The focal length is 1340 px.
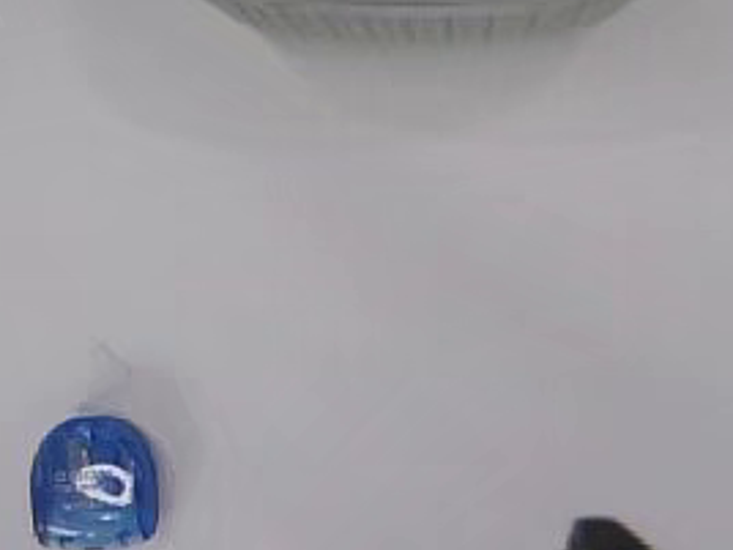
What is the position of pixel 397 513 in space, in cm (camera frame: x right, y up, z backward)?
(0.9, -7.2, -40.6)

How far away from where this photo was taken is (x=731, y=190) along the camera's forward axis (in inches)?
16.06

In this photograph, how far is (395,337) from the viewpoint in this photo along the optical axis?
16.21 inches

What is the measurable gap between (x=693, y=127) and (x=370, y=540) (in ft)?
0.516

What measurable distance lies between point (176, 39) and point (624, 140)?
0.144m

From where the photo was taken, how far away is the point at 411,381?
41.0 centimetres

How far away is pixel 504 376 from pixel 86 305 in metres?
0.133

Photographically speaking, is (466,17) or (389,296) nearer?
(466,17)

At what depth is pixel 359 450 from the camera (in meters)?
0.409

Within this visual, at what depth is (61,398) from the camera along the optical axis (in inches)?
16.49

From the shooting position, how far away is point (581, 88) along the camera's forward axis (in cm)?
41.5

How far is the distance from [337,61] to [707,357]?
0.143 m

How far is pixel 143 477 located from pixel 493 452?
0.105 metres

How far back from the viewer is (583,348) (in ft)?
1.334

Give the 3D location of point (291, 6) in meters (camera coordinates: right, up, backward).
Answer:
(-0.019, 0.068, -0.340)

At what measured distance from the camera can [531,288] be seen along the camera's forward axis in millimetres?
410

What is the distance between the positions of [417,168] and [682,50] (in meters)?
0.086

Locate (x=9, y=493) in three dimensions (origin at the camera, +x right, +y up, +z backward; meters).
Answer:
(-0.113, -0.069, -0.417)

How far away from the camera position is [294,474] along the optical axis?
41.0 cm

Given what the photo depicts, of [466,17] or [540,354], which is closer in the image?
[466,17]
